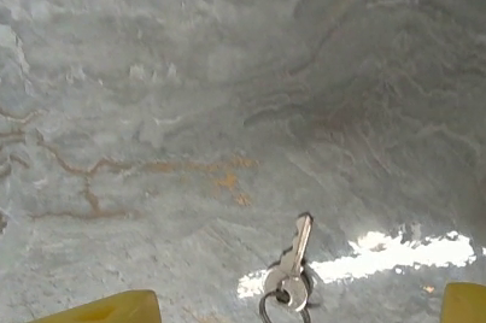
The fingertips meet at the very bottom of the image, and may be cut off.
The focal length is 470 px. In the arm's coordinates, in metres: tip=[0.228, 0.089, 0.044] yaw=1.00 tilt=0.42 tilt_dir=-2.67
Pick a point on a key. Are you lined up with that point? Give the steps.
Key: at (292, 265)
Where the gripper would land: (346, 236)
Offset right in the picture ≈ -0.015 m
Offset up in the picture ≈ -0.012 m
Picture right, in the arm's axes = (cos(yaw), sin(yaw)) = (cos(1.00), sin(1.00)) = (0.540, 0.841)
Picture up, in the arm's axes = (-sin(yaw), cos(yaw)) = (-0.841, 0.540)
Move = offset right · picture right + offset up · picture up = -0.015 · (0.540, 0.841) + (-0.012) · (-0.841, 0.540) = (0.002, -0.019) m
Target = tip + move = (0.228, 0.089) + (0.002, -0.019) = (0.230, 0.070) m
Length of the move = √(0.002² + (-0.019)²) = 0.019 m
Lined up (within 0.02 m)? 0.019 < 0.02, so yes
